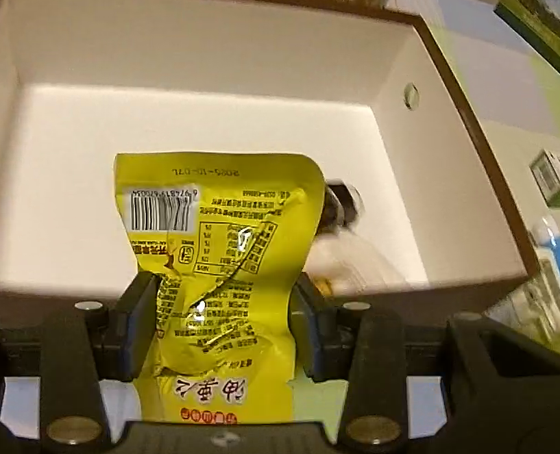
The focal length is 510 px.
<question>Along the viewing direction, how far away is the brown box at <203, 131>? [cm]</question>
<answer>That's 42.6 centimeters.</answer>
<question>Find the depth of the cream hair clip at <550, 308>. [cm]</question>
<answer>39.8 centimeters from the camera.</answer>
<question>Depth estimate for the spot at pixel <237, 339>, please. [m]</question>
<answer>The spot at pixel <237, 339> sits about 0.140 meters away.</answer>
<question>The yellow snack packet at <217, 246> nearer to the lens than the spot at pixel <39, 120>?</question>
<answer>yep</answer>
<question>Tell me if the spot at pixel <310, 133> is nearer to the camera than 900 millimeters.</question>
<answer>yep</answer>
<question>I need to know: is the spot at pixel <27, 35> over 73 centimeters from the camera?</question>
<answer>nope</answer>
